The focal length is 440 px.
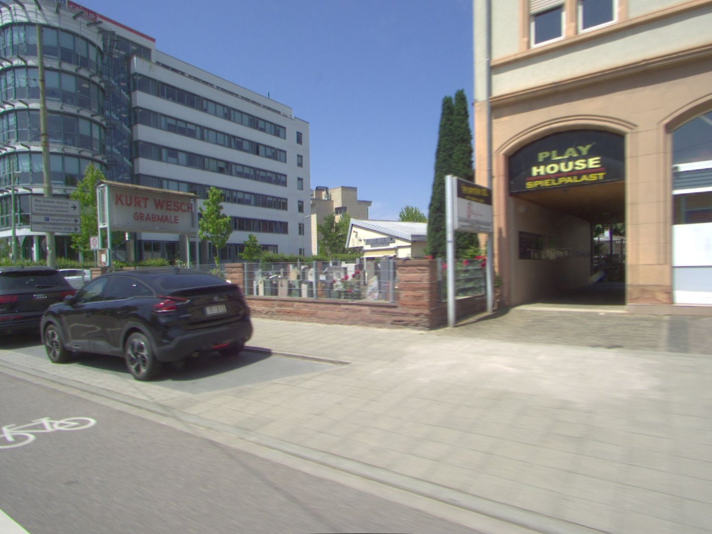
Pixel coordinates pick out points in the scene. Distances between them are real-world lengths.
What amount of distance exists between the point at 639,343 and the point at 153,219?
17.7 metres

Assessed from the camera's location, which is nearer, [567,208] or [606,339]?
[606,339]

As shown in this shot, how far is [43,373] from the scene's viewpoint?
6953 millimetres

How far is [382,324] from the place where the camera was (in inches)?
356

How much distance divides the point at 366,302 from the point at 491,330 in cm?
379

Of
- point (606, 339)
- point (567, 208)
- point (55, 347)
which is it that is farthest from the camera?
point (567, 208)

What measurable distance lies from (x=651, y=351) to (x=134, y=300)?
7468mm

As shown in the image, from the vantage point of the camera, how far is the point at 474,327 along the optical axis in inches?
343

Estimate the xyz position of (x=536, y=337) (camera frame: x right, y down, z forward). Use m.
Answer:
(3.14, 1.17, 7.55)

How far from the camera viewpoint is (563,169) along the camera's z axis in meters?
10.0

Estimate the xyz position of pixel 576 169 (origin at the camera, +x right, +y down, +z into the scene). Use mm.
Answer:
(4907, -2082, 9741)

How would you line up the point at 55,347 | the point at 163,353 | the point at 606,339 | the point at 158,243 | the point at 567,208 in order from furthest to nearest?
the point at 158,243 → the point at 567,208 → the point at 55,347 → the point at 606,339 → the point at 163,353

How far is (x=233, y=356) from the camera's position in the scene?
7.42m

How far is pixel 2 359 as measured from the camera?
8.19 m

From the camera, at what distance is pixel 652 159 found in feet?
28.8

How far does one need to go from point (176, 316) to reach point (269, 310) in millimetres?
4918

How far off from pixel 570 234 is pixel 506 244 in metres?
6.80

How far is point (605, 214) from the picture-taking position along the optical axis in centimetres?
1514

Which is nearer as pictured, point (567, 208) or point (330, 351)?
point (330, 351)

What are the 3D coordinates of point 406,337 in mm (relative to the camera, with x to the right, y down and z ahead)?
(948, 1264, 8112)

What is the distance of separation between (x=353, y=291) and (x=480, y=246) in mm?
3468

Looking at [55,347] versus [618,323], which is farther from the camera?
[618,323]

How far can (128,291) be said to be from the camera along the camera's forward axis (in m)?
6.64
